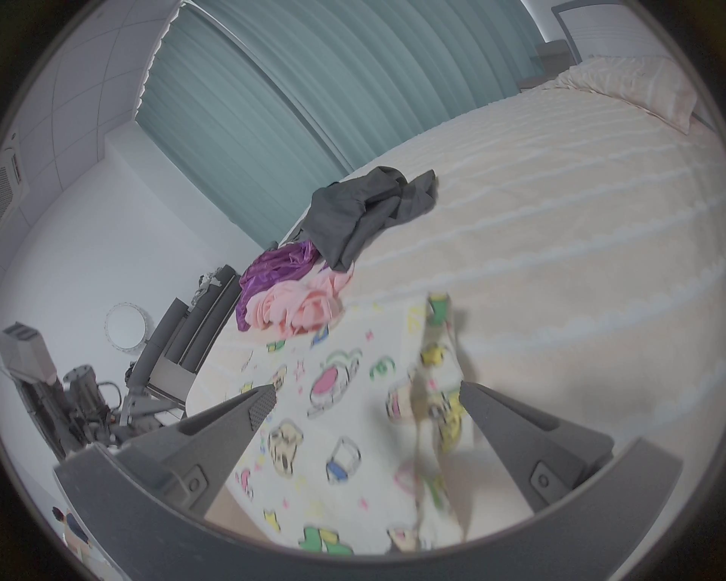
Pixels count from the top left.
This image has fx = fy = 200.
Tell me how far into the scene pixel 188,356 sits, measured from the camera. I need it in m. It's about 1.423 m away.
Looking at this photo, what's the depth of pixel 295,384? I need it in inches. Depth: 7.0 in.
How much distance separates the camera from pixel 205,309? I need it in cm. I'd estimate 169.1 cm.
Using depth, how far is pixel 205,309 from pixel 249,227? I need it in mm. Straight line: 1058 mm.
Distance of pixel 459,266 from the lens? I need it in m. Around 0.199 m.
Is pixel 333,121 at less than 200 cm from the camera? yes
